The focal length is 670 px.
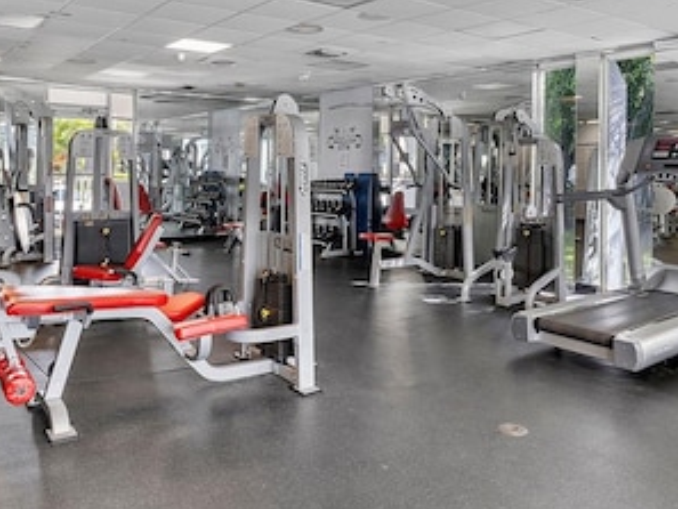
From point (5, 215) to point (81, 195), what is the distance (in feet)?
6.31

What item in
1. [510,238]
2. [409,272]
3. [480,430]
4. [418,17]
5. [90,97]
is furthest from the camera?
[90,97]

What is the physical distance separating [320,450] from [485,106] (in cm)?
975

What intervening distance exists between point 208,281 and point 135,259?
223 cm

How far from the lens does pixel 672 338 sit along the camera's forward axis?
4.32 m

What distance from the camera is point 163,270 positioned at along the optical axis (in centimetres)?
726

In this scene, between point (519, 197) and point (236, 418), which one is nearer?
point (236, 418)

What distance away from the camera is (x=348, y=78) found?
959 cm

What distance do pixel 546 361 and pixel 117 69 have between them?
22.8ft

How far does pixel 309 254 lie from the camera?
405 centimetres

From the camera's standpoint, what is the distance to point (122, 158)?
7707mm

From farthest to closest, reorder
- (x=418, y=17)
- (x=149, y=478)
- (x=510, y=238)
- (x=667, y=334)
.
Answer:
(x=510, y=238) > (x=418, y=17) > (x=667, y=334) > (x=149, y=478)

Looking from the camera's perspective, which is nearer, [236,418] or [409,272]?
[236,418]

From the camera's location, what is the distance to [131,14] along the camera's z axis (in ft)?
19.3

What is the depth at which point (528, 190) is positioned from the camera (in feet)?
22.9

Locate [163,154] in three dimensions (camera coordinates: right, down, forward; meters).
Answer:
(-3.53, -2.05, 13.22)

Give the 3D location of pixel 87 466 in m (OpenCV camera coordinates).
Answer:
(-1.09, 0.90, 3.05)

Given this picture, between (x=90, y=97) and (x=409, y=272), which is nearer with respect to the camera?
(x=409, y=272)

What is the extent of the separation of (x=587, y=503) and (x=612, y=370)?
1.95 m

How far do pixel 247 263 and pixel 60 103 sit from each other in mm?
7800

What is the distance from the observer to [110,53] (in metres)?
7.74

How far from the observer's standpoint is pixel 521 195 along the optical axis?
703cm

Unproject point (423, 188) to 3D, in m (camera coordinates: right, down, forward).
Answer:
(1.02, -0.83, 8.05)
